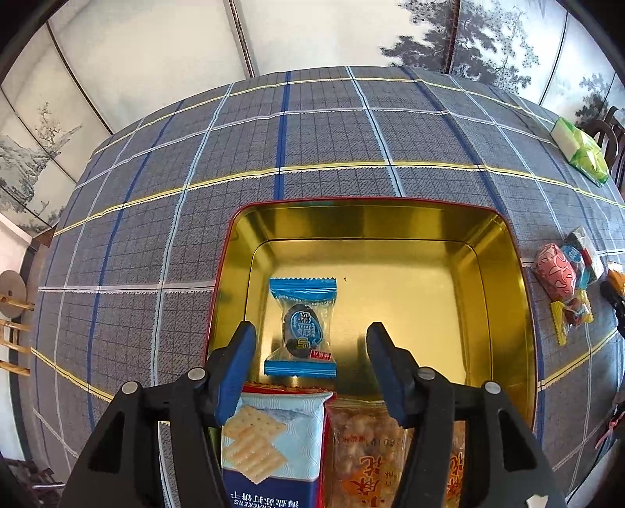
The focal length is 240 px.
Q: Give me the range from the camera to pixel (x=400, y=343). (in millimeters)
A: The camera is 142 mm from pixel (x=400, y=343).
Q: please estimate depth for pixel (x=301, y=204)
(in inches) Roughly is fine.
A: I'd say 5 in.
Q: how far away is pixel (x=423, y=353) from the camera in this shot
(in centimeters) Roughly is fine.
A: That's 14 cm.
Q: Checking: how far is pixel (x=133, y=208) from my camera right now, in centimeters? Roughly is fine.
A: Around 22 cm.
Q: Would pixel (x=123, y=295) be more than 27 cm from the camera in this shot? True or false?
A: False.
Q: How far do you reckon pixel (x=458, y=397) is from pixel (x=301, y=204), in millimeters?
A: My estimate is 122 mm.
